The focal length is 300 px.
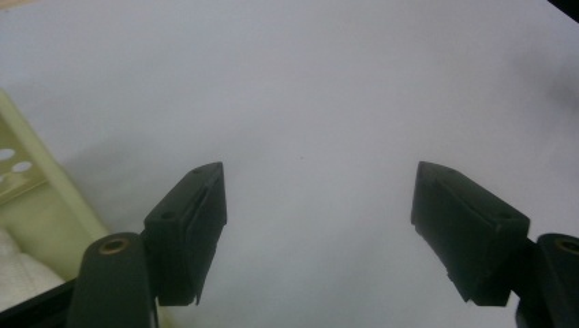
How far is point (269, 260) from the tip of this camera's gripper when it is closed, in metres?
0.113

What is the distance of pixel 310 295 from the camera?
0.204 metres

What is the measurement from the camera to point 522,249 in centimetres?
6.6

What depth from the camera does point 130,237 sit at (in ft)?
0.223

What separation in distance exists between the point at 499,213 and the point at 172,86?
24.0cm

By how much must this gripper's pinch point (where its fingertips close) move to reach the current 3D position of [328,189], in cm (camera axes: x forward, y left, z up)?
(12.7, -2.2, -1.3)

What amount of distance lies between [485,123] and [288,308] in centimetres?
27.8

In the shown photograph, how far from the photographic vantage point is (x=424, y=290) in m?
0.224

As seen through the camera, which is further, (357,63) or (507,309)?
(357,63)

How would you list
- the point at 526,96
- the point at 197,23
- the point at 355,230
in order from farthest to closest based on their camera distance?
the point at 526,96 → the point at 197,23 → the point at 355,230

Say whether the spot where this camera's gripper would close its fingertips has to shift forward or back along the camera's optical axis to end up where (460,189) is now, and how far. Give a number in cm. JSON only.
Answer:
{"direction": "back", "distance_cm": 3.3}

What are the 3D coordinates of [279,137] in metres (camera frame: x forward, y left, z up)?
(0.248, 0.009, 0.022)

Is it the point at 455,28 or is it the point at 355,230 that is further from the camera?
the point at 455,28

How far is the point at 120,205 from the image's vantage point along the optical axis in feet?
0.653

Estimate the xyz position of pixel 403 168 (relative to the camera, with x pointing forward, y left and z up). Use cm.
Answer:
(26.5, -10.2, -0.4)

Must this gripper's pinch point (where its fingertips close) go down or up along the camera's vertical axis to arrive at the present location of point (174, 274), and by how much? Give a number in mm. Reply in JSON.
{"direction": "down", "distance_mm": 18}

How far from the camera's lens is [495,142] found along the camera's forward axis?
0.306m

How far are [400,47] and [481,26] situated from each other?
0.146 metres

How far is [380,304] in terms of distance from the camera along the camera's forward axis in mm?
212

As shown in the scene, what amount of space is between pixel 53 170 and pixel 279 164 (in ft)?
0.483

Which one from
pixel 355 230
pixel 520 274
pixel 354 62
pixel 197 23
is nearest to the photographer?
pixel 520 274

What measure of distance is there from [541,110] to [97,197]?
0.458 meters

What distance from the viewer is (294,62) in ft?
0.937

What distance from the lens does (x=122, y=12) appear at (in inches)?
10.28

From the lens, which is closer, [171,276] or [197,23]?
[171,276]

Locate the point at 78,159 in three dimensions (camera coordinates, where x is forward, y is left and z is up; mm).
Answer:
(205, 147, 4)
